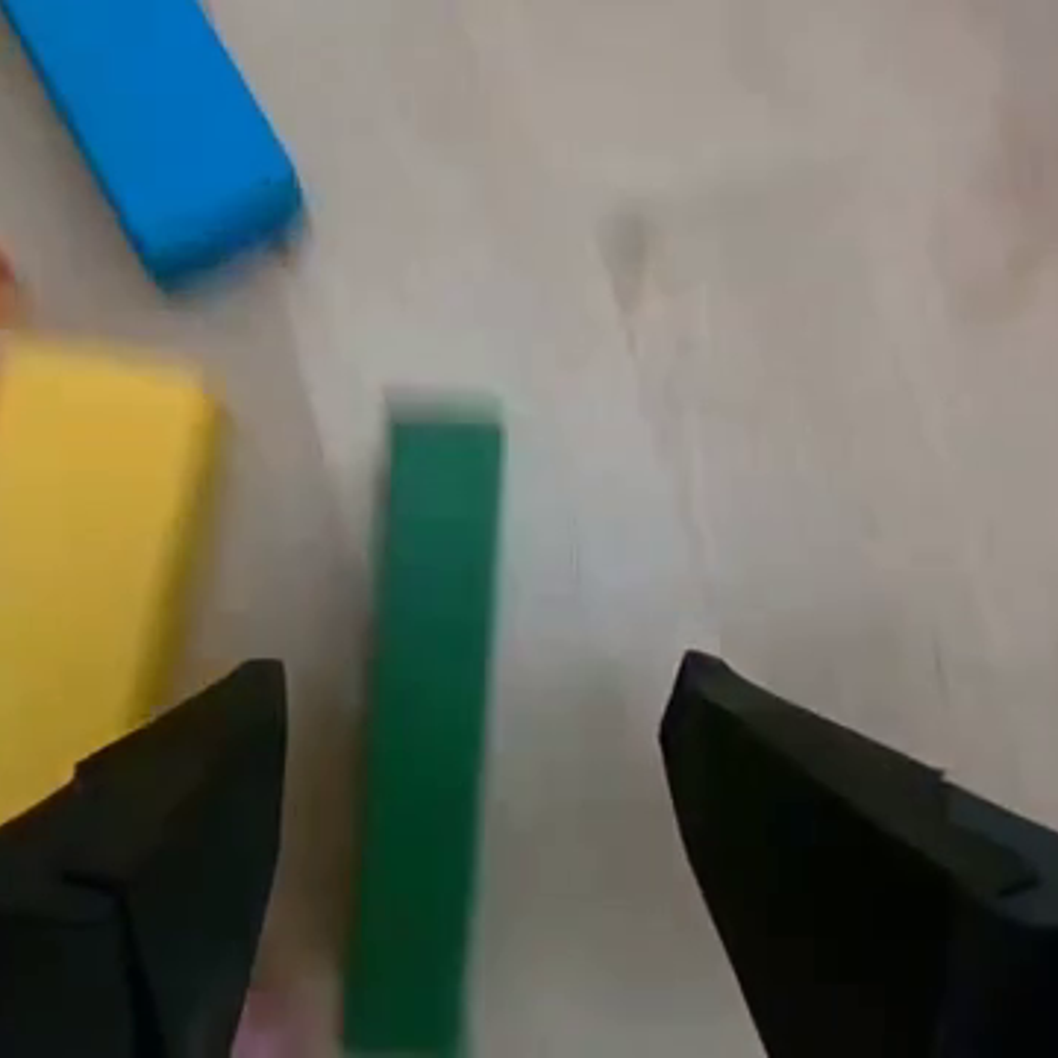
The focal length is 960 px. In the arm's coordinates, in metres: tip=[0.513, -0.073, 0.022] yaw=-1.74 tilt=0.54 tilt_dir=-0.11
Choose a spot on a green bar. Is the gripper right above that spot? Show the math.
Green bar: at (430, 706)
Where the gripper would land: (478, 696)
Offset right in the image ≈ -0.006 m
Offset up in the image ≈ -0.001 m
Image right, in the arm's axes = (cos(yaw), sin(yaw)) = (cos(-1.74), sin(-1.74)) = (-0.168, -0.986)
Image up, in the arm's axes = (-sin(yaw), cos(yaw)) = (0.986, -0.168)
Move = offset right * image right + offset up * image up = -0.006 * (-0.168, -0.986) + (-0.001) * (0.986, -0.168) = (0.000, 0.006) m
Target = tip + move = (0.513, -0.073) + (0.000, 0.006) = (0.513, -0.067) m
Distance to move = sqrt(0.000^2 + 0.006^2) = 0.006 m
Lined up (within 0.02 m)? 0.006 < 0.02, so yes
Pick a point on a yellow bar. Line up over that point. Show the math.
Yellow bar: at (54, 589)
Where the gripper would land: (478, 696)
Offset right in the image ≈ -0.054 m
Offset up in the image ≈ 0.014 m
Image right, in the arm's axes = (cos(yaw), sin(yaw)) = (cos(-1.74), sin(-1.74)) = (-0.168, -0.986)
Image up, in the arm's axes = (-sin(yaw), cos(yaw)) = (0.986, -0.168)
Move = offset right * image right + offset up * image up = -0.054 * (-0.168, -0.986) + 0.014 * (0.986, -0.168) = (0.023, 0.051) m
Target = tip + move = (0.513, -0.073) + (0.023, 0.051) = (0.536, -0.022) m
Distance to move = sqrt(0.023^2 + 0.051^2) = 0.056 m
Already lined up (within 0.02 m)? 0.056 >= 0.02, so no
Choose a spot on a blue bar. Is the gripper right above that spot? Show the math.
Blue bar: at (157, 133)
Where the gripper would land: (478, 696)
Offset right in the image ≈ -0.043 m
Offset up in the image ≈ 0.076 m
Image right, in the arm's axes = (cos(yaw), sin(yaw)) = (cos(-1.74), sin(-1.74)) = (-0.168, -0.986)
Image up, in the arm's axes = (-sin(yaw), cos(yaw)) = (0.986, -0.168)
Move = offset right * image right + offset up * image up = -0.043 * (-0.168, -0.986) + 0.076 * (0.986, -0.168) = (0.082, 0.030) m
Target = tip + move = (0.513, -0.073) + (0.082, 0.030) = (0.595, -0.043) m
Distance to move = sqrt(0.082^2 + 0.030^2) = 0.087 m
Lined up (within 0.02 m)? 0.087 >= 0.02, so no
